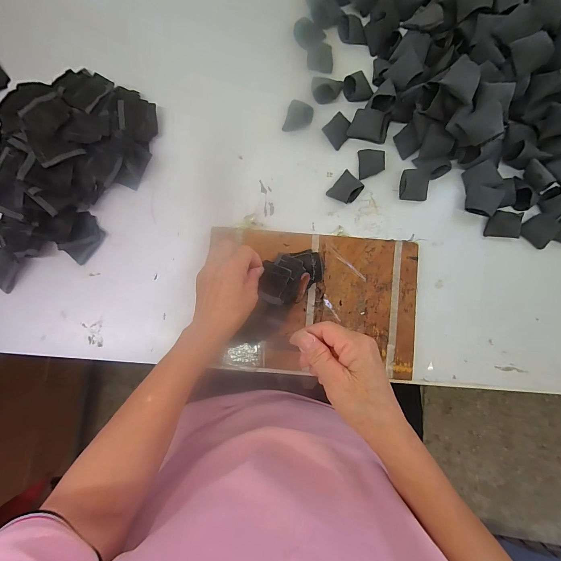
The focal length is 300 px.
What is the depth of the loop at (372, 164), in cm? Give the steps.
Endpoints: (366, 148), (366, 178)
Physical size ≈ 4.1 cm
Size in the image = 178 − 148 = 30 px
Distance = focal length × physical size / size in the image = 300 × 4.1 / 30 = 41.0 cm
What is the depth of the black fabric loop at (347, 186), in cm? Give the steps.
Endpoints: (349, 171), (327, 196)
Physical size ≈ 4.5 cm
Size in the image = √((349 − 327)² + (196 − 171)²) = 33 px
Distance = focal length × physical size / size in the image = 300 × 4.5 / 33 = 40.9 cm
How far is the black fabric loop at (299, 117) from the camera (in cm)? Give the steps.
Endpoints: (297, 100), (287, 132)
Physical size ≈ 4.7 cm
Size in the image = √((297 − 287)² + (132 − 100)²) = 34 px
Distance = focal length × physical size / size in the image = 300 × 4.7 / 34 = 41.5 cm
